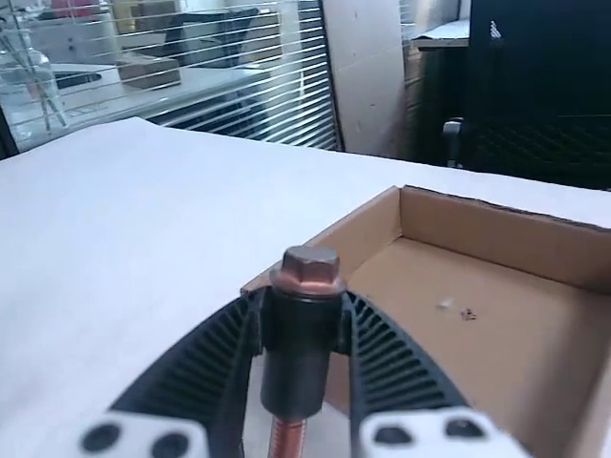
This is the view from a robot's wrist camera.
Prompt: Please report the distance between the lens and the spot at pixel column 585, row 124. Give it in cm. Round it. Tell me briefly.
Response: Close to 64 cm.

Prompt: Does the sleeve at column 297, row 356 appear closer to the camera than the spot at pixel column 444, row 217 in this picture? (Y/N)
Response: Y.

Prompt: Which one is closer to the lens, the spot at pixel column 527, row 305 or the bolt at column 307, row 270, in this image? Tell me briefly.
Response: The bolt at column 307, row 270, it seems.

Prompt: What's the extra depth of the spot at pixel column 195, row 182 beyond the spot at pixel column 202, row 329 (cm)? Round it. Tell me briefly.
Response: Estimated 35 cm.

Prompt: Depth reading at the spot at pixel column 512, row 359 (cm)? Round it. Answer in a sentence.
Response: I'd say 21 cm.

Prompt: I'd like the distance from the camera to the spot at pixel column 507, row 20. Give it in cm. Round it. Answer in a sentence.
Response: The depth is 63 cm.

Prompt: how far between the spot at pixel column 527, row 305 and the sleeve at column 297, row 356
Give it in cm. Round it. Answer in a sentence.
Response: That's roughly 18 cm.

